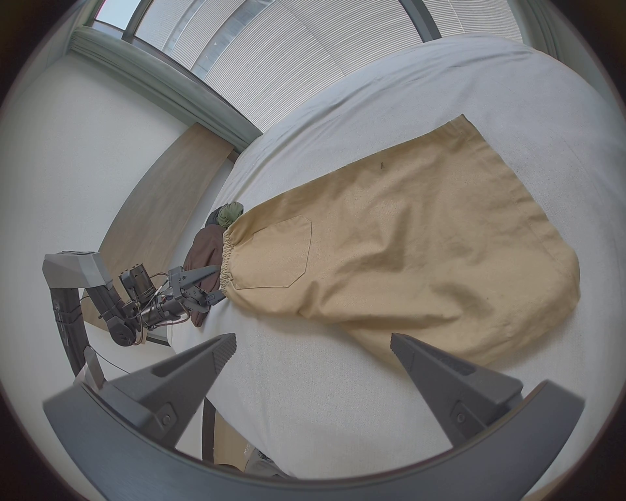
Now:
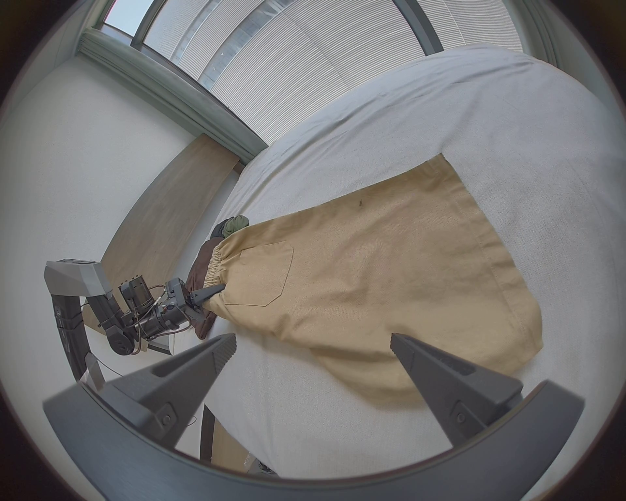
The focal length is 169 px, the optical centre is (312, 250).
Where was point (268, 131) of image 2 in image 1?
[262, 120]
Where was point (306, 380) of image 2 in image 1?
[302, 361]
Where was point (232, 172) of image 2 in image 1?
[226, 161]
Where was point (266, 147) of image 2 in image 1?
[260, 134]
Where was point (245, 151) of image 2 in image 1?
[239, 140]
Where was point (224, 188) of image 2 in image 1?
[219, 177]
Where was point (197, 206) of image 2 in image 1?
[192, 196]
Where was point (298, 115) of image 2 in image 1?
[293, 102]
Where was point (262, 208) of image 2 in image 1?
[257, 193]
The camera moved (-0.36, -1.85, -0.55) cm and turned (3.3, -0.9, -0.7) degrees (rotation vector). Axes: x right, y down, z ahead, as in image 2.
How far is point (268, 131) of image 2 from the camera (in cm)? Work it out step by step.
Same point in image 1: (262, 120)
Lens distortion: too large to triangulate
Depth ≈ 113.5 cm
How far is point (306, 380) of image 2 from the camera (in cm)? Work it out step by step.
Same point in image 1: (302, 361)
Lens distortion: too large to triangulate
Depth ≈ 18.0 cm
